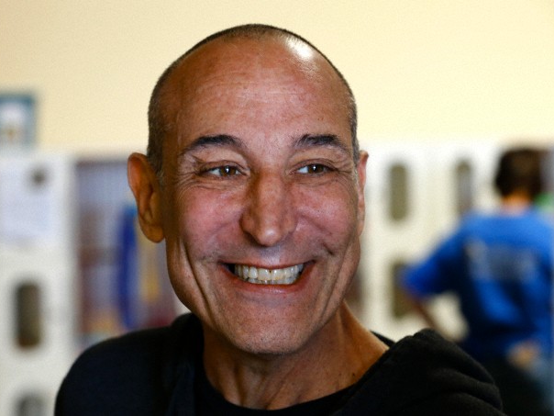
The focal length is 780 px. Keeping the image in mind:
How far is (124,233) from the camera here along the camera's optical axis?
3.21 metres

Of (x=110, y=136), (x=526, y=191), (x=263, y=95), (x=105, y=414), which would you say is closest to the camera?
(x=263, y=95)

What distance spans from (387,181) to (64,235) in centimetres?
139

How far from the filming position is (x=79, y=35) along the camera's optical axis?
392cm

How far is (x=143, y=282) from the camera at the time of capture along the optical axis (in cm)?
325

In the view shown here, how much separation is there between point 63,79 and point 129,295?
1.30 metres

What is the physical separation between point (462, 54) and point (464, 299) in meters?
1.57

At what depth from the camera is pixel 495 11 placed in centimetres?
407

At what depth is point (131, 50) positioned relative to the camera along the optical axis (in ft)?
12.8

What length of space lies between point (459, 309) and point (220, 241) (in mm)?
2189

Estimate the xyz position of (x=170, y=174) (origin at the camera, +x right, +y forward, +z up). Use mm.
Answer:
(-152, 1109, 47)

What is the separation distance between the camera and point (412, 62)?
4.01 metres

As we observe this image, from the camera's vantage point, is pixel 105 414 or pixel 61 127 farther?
pixel 61 127

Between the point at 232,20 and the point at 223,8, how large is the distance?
0.07 meters

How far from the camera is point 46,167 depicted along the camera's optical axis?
327 cm

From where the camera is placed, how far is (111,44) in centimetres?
391

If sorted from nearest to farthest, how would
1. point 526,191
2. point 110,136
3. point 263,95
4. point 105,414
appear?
point 263,95 < point 105,414 < point 526,191 < point 110,136

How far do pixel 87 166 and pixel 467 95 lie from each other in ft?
6.48

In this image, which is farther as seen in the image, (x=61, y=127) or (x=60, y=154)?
(x=61, y=127)

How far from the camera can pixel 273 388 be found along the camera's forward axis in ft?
3.71

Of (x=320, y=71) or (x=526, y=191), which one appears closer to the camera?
(x=320, y=71)

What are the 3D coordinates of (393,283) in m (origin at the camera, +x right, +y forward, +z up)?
(0.51, 3.37, -0.33)

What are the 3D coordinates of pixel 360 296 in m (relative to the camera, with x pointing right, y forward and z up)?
(0.36, 3.38, -0.38)
